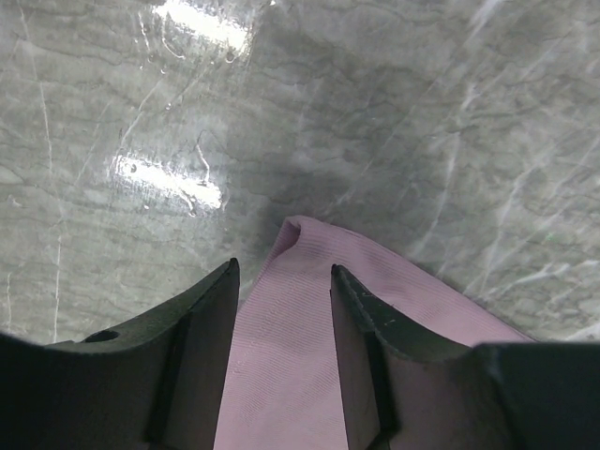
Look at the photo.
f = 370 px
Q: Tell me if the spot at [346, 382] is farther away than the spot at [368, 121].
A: no
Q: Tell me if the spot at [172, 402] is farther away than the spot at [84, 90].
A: no
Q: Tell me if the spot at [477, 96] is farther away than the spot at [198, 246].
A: no
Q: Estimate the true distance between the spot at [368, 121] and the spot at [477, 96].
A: 4.6 cm
